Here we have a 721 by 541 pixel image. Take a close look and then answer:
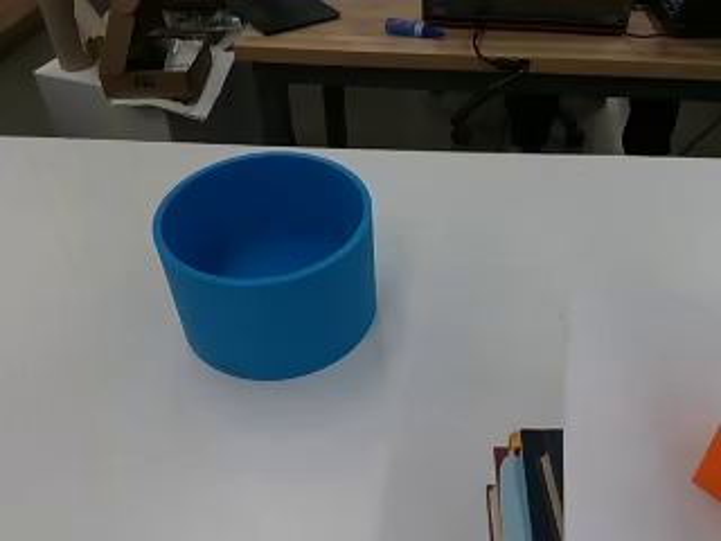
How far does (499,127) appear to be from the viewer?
2.435m

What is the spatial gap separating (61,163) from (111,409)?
366 millimetres

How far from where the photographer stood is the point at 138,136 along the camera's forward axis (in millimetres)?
1666

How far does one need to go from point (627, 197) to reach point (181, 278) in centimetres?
44.4

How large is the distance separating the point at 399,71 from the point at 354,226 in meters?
0.725

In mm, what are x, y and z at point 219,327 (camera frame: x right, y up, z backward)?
(-105, -42, -498)

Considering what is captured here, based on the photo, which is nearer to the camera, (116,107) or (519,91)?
(519,91)

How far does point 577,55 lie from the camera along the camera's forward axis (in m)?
1.168

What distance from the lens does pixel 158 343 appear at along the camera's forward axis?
0.562m

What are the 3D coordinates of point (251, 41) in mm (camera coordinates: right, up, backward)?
(-205, 417, -1253)

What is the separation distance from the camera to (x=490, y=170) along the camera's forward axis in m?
0.727

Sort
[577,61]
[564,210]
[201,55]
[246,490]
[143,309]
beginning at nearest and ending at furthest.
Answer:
[246,490]
[143,309]
[564,210]
[577,61]
[201,55]

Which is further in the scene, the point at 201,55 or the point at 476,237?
the point at 201,55

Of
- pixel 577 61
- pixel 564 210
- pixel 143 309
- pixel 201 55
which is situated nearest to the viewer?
pixel 143 309

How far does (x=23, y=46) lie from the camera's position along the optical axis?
123.83 inches

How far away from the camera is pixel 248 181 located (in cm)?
59.3

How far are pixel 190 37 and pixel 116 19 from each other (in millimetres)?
255

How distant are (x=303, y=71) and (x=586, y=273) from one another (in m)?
0.821

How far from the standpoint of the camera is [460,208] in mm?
680

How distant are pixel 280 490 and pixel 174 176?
0.402 metres

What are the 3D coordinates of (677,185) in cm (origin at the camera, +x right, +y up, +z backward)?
(31.4, 8.5, -69.1)

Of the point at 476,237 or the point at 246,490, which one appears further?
the point at 476,237

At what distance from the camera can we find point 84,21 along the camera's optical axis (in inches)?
61.30
